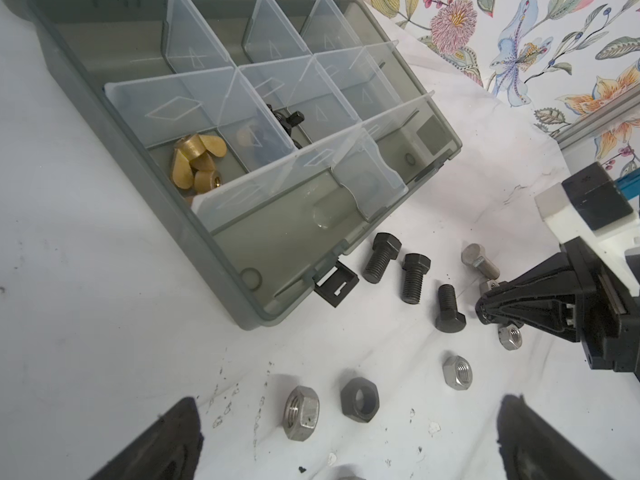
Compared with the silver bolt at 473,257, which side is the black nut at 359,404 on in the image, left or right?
Left
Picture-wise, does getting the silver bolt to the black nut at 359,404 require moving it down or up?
Down
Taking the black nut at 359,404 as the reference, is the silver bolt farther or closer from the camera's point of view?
Farther
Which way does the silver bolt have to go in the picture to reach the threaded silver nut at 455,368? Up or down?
Down
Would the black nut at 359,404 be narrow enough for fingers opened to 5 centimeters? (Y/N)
Y
